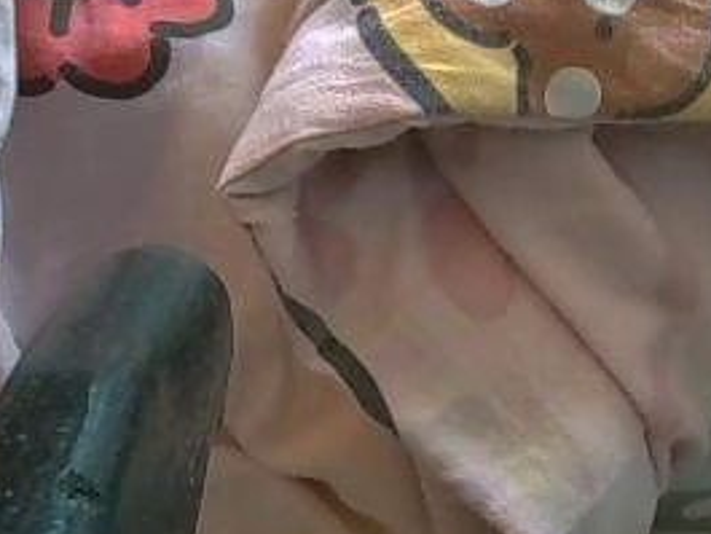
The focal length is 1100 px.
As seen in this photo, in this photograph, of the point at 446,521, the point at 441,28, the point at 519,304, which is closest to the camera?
the point at 441,28

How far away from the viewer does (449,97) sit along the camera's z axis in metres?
0.17

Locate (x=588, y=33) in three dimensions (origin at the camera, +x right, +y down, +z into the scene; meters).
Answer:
(0.037, -0.038, 0.172)

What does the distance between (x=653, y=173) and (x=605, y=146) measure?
0.01m

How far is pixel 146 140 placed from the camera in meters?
0.24

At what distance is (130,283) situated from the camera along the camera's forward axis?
96 mm

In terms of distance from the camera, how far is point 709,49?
0.18 m

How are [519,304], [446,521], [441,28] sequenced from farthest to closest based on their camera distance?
[446,521] → [519,304] → [441,28]

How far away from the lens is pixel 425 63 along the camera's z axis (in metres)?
0.17

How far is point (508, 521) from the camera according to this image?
0.19 metres

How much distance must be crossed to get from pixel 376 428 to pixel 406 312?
2.12 inches

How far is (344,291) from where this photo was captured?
0.623 ft

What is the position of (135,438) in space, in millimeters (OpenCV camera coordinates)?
(-15, 11, 72)

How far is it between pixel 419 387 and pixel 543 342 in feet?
0.08

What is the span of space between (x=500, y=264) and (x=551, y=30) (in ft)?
0.14

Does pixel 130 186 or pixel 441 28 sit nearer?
pixel 441 28

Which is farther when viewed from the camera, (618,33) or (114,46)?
(114,46)

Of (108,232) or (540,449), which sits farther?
(108,232)

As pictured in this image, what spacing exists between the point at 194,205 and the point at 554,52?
97mm

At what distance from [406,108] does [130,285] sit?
0.259ft

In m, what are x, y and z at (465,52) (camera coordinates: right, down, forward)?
(0.017, -0.034, 0.167)

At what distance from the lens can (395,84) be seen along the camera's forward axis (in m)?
0.17

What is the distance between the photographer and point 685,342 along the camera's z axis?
0.680 feet
